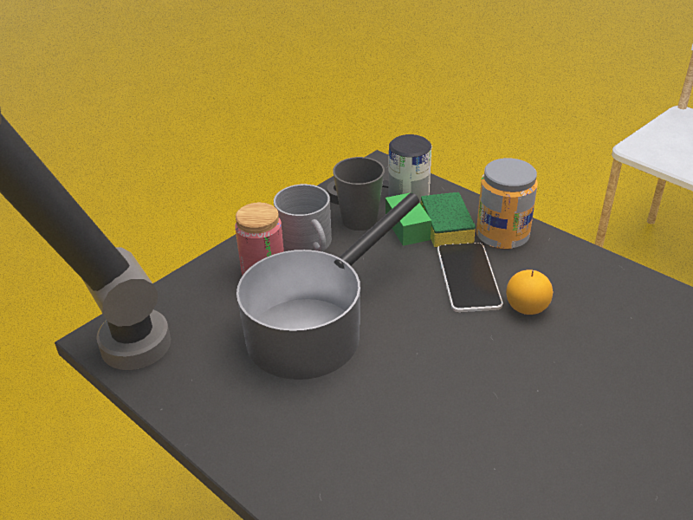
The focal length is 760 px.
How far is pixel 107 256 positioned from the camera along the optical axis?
968mm

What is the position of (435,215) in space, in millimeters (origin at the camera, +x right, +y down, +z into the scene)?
(149, -75, 1279)

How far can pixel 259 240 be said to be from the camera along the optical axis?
1.143 meters

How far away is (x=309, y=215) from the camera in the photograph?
1210 millimetres

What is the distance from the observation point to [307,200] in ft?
4.249

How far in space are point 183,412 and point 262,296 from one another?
0.700ft

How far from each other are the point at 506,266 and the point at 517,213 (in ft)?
0.284

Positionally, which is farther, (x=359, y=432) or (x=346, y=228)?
(x=346, y=228)

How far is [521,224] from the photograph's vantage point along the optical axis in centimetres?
122.5

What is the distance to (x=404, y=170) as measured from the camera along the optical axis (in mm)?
1311

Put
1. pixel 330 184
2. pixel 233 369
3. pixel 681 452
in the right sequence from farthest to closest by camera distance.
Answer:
pixel 330 184, pixel 233 369, pixel 681 452

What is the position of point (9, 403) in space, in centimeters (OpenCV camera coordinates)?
(-96.1, 40.9, 218.0)

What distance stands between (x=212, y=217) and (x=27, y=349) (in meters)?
0.833

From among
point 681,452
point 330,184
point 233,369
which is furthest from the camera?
point 330,184

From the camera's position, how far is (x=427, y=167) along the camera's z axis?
4.337 feet

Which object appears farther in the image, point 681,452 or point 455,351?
point 455,351

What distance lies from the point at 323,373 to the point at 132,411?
25.9cm

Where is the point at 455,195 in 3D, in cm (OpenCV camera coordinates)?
(18.9, -11.2, 132.4)

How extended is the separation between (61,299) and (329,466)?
6.066 feet

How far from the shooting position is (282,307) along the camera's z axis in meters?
1.155

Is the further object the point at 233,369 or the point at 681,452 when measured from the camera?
the point at 233,369

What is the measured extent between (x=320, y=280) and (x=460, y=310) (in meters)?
0.213

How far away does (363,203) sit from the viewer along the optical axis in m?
1.265
